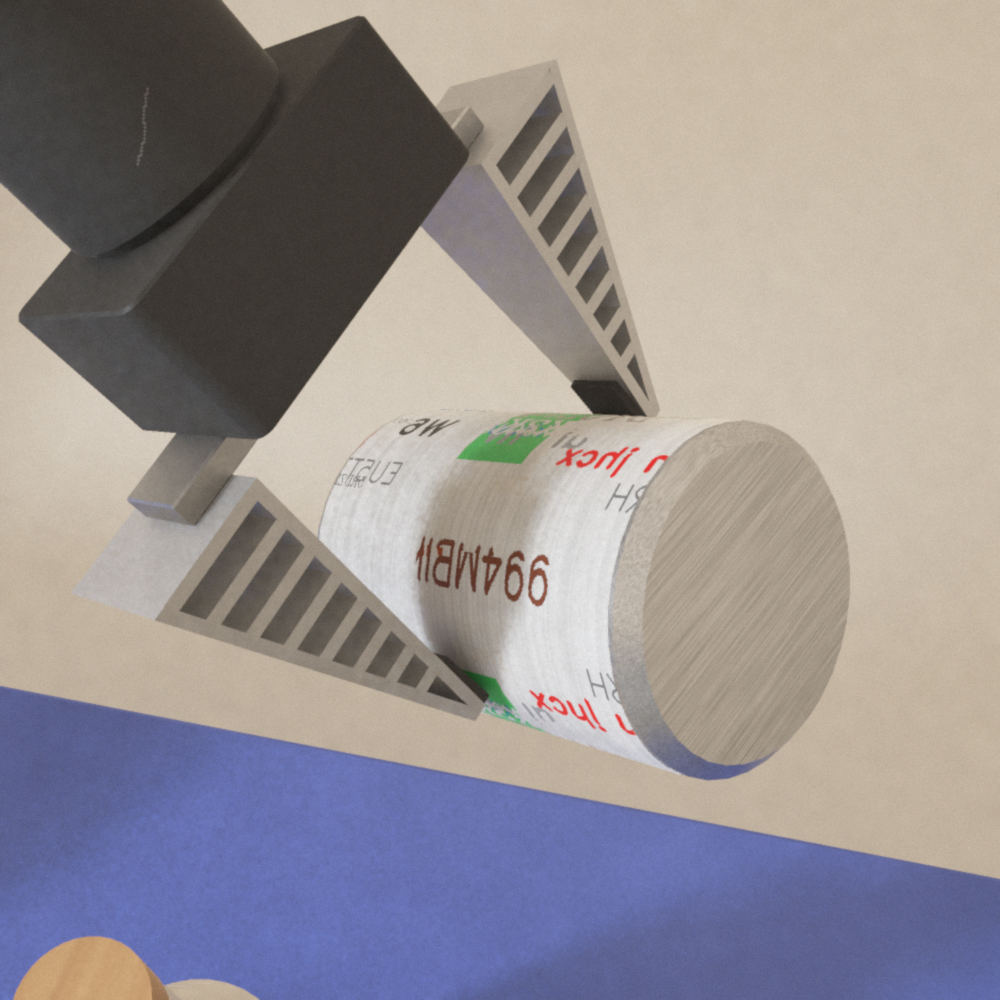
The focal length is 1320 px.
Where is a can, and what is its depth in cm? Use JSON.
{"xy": [608, 573], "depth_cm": 24.8}
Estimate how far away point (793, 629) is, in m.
0.277
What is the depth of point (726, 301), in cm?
189.6
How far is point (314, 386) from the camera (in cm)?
183.7
